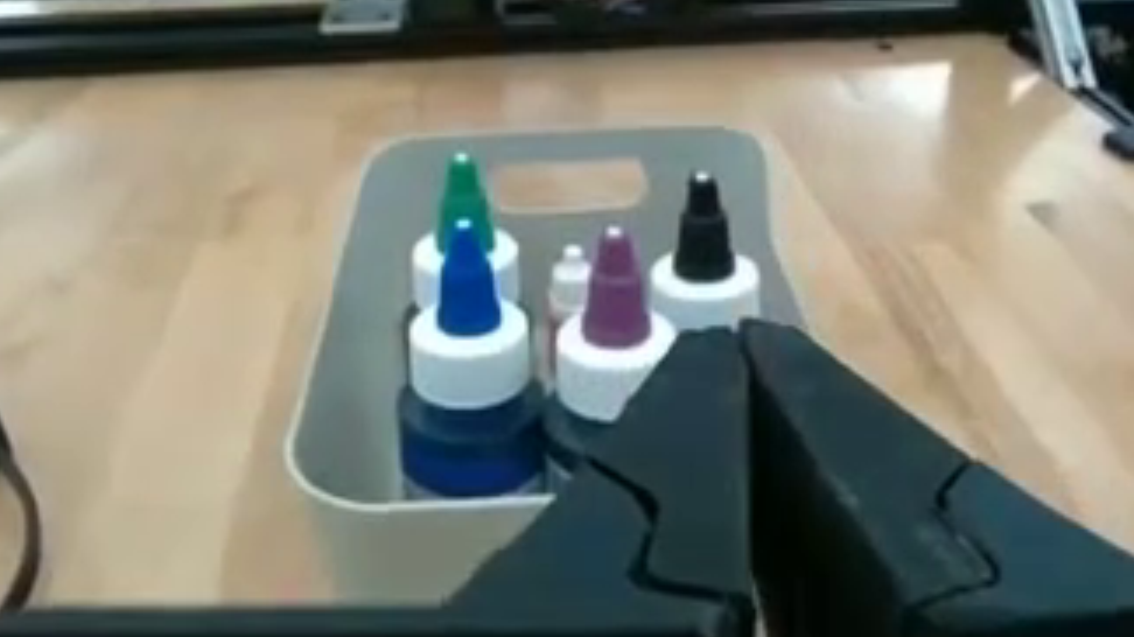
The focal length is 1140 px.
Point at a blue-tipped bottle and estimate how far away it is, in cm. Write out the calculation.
Location: (467, 407)
Endpoints: (411, 360), (530, 360)
Apparent span = 530 - 411 = 119 px
Actual span ≈ 2.7 cm
Depth = focal length × actual span / apparent span = 1140 × 2.7 / 119 = 25.9 cm
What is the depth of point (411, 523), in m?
0.24
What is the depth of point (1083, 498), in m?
0.35
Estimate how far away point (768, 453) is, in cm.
8.6
